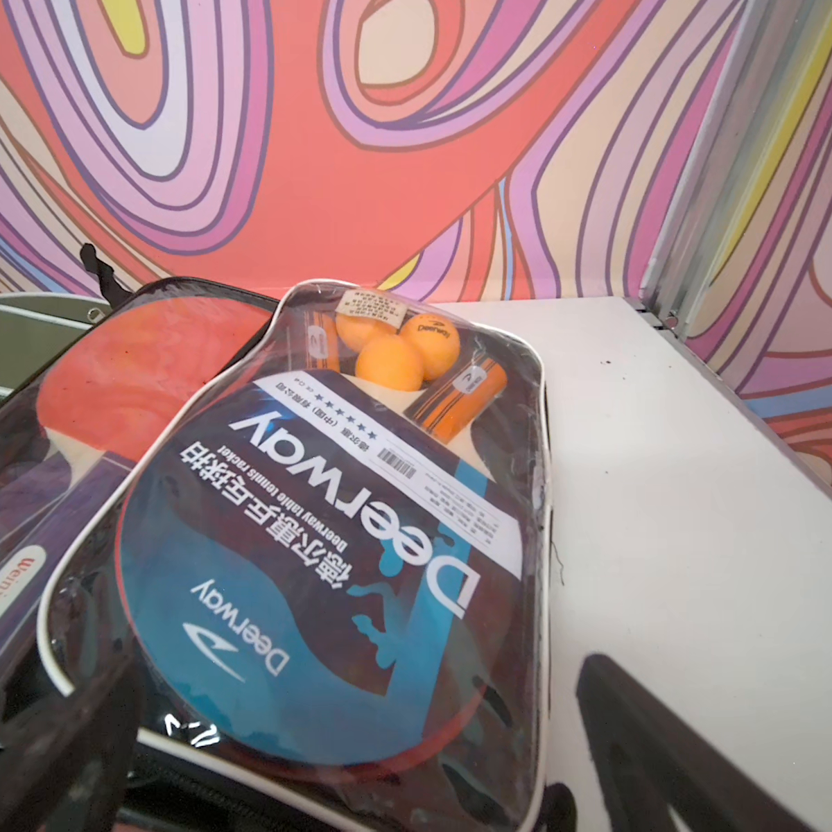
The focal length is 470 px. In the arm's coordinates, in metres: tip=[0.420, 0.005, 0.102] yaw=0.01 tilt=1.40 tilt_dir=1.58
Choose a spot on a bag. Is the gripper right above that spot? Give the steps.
Bag: pixel (311, 556)
Spot straight below the gripper: (357, 789)
Gap right in the picture ≈ -0.017 m
Gap up in the picture ≈ 0.062 m
Picture right, in the arm's axes = (cos(yaw), sin(yaw)) = (cos(0.01), sin(0.01)) = (1.000, 0.010)
Picture up, in the arm's axes = (-sin(yaw), cos(yaw)) = (-0.010, 1.000)
Move = gap right × picture right + gap up × picture up = -0.017 × (1.000, 0.010) + 0.062 × (-0.010, 1.000) = (-0.018, 0.062) m
Goal = tip + move = (0.420, 0.005) + (-0.018, 0.062) = (0.402, 0.067) m
Length of the move = √((-0.018)² + 0.062²) = 0.065 m
Lined up (within 0.02 m)? 0.065 ≥ 0.02, so no
